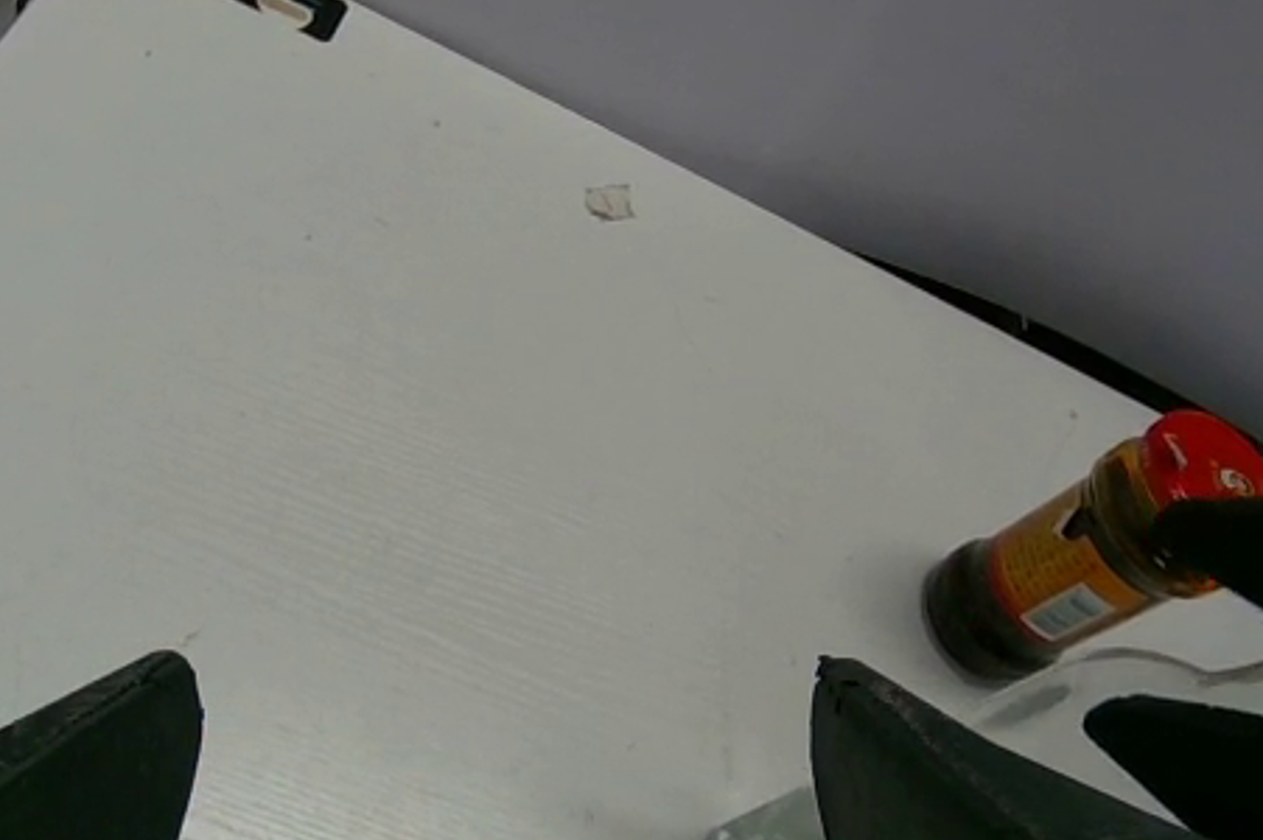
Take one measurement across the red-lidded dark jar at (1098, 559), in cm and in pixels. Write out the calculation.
True span ≈ 14.5 cm
Endpoints: (949, 658), (1261, 454)
Apparent span = √((1261 - 949)² + (658 - 454)²) = 373 px
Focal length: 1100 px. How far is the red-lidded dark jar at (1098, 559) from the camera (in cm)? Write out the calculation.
Depth = focal length · true span / apparent span = 1100 · 14.5 / 373 = 42.8 cm
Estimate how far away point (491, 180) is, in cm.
52.0
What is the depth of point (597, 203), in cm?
54.1
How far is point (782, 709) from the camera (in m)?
0.449
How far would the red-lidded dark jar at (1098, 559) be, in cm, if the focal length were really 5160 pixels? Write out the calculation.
Depth = focal length · true span / apparent span = 5160 · 14.5 / 373 = 200.6 cm
